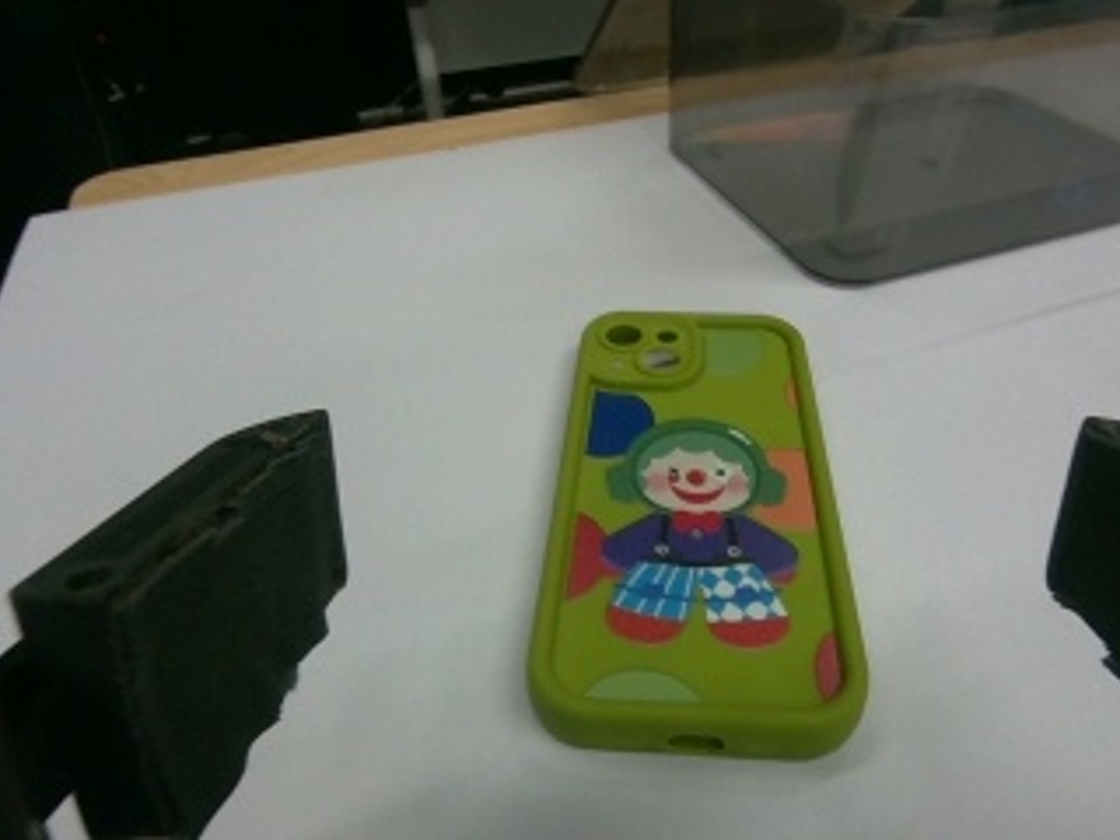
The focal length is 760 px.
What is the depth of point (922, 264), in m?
0.306
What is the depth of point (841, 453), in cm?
23.5
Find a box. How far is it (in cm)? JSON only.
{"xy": [922, 134], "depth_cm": 26.4}
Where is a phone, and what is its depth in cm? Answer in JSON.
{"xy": [694, 649], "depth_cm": 17.2}
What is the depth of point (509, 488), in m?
0.225
